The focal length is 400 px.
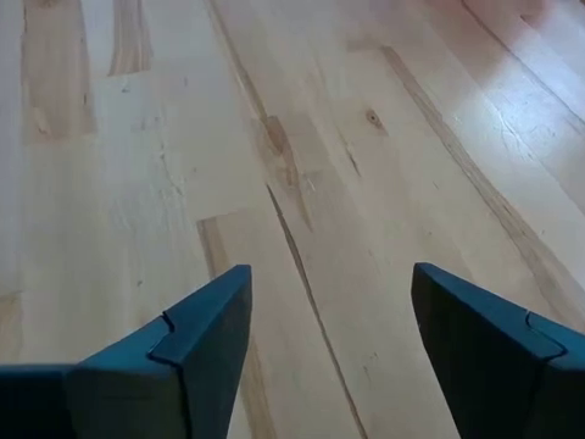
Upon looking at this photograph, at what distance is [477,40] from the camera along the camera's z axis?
317 mm

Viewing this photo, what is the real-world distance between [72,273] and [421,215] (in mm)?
188

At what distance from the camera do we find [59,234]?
0.689 ft

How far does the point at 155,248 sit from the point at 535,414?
18.5cm

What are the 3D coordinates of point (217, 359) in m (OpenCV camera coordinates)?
(-0.014, 0.027, 0.076)

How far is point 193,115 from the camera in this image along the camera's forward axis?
10.18 inches

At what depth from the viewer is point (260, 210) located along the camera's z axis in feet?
0.734

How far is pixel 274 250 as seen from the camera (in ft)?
0.694

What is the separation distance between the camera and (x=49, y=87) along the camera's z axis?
0.869 feet

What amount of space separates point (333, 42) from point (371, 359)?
235mm

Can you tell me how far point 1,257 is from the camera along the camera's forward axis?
202 mm

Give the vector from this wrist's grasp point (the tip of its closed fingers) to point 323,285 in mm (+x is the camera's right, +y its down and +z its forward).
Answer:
(2, 16, 94)

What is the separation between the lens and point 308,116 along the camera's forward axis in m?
0.263

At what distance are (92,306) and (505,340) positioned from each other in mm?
183

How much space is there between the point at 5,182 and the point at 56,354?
108 millimetres

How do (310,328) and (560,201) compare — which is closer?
(310,328)

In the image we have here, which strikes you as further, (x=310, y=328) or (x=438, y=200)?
(x=438, y=200)

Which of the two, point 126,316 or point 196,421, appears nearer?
point 196,421

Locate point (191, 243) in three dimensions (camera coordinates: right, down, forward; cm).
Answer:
(-5.3, 1.2, 21.1)

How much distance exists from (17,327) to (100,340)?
39mm

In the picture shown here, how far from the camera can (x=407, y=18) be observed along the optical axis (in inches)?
12.86

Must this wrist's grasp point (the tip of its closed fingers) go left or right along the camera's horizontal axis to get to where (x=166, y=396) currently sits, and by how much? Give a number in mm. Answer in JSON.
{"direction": "left", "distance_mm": 31}

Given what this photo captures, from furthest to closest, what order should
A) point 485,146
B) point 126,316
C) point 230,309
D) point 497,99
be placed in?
point 497,99
point 485,146
point 126,316
point 230,309

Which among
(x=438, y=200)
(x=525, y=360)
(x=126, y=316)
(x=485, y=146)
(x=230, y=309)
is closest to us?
(x=525, y=360)

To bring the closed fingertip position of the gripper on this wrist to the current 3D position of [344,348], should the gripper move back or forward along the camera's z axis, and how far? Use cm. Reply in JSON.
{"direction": "forward", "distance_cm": 7.8}

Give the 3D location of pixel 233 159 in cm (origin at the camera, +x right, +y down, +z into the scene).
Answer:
(-3.5, -3.6, 24.1)

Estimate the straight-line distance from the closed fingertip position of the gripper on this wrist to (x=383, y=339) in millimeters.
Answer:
95
